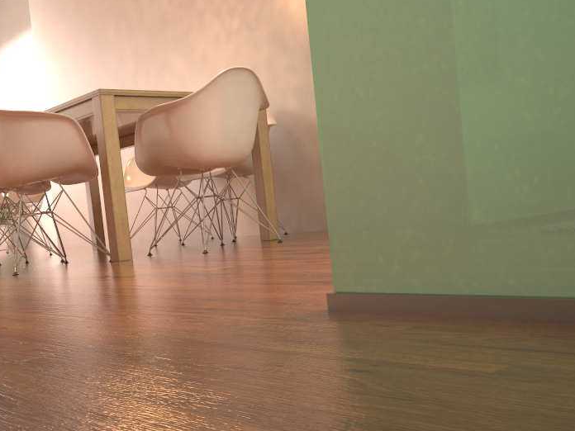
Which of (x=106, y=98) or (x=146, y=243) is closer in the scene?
(x=106, y=98)

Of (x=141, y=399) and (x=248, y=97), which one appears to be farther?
(x=248, y=97)

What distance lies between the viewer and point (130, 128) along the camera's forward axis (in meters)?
4.70

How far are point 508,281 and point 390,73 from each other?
1.10 feet

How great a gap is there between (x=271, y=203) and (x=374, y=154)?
9.83 ft

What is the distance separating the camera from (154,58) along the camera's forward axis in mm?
6086

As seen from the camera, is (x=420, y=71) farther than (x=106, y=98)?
No

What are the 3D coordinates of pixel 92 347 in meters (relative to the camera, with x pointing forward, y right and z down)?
(1.03, -0.28, 0.19)

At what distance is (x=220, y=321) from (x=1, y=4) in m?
10.0

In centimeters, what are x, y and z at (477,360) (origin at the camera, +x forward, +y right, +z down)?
(72, 19, 14)

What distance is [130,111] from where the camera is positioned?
11.5ft

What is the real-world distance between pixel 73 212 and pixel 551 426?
287 inches

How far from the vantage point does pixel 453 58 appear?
97cm

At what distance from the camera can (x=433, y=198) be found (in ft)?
3.32

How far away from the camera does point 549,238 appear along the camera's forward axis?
0.89 metres

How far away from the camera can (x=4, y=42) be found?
999cm

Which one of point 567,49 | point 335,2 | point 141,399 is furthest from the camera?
point 335,2

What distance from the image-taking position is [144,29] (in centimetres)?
616

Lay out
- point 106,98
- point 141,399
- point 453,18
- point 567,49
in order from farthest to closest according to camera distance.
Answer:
point 106,98 > point 453,18 > point 567,49 > point 141,399

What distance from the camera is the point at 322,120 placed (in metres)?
1.15

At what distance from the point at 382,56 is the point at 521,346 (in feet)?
1.58

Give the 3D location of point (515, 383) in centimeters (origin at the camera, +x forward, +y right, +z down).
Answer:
(62, 19, 14)

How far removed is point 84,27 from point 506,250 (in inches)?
260
